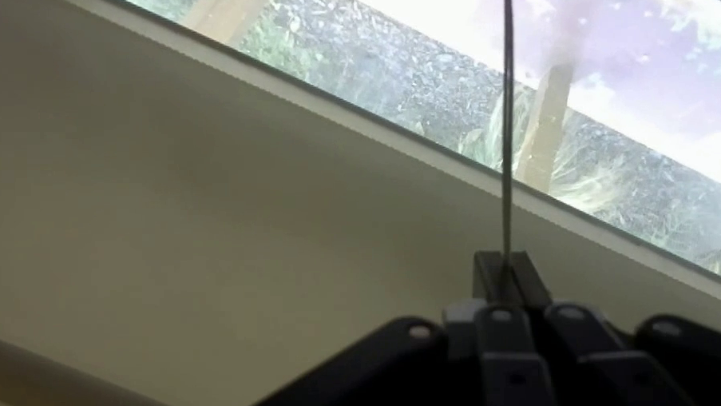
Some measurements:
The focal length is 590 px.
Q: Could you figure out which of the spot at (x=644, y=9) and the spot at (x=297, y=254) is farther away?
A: The spot at (x=644, y=9)
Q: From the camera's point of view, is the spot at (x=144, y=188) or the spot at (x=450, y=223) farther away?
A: The spot at (x=450, y=223)
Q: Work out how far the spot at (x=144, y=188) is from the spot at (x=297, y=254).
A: 8.7 cm
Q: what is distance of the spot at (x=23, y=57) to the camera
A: 34.1 cm
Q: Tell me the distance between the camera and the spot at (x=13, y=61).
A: 33.8 cm
